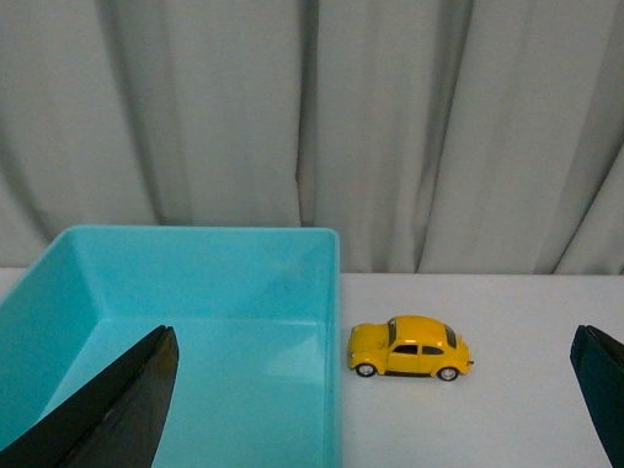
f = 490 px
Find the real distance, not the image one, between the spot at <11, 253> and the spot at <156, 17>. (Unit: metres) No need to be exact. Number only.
0.32

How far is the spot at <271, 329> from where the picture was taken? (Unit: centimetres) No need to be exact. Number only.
47

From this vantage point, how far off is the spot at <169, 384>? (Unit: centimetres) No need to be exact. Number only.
10

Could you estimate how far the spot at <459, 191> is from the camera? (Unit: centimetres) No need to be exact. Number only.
47

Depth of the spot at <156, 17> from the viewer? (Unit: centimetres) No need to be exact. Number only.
41

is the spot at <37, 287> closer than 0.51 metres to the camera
yes

